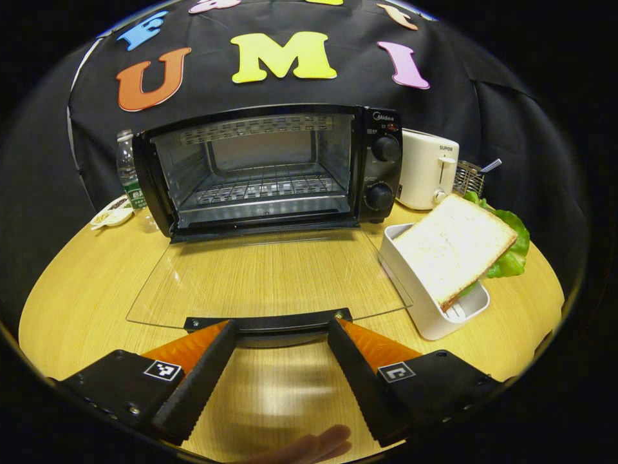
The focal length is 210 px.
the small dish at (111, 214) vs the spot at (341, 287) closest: the spot at (341, 287)
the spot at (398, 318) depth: 17.7 cm
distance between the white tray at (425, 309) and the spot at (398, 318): 3.7 cm
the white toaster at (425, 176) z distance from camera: 29.3 cm
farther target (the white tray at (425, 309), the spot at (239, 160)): the spot at (239, 160)
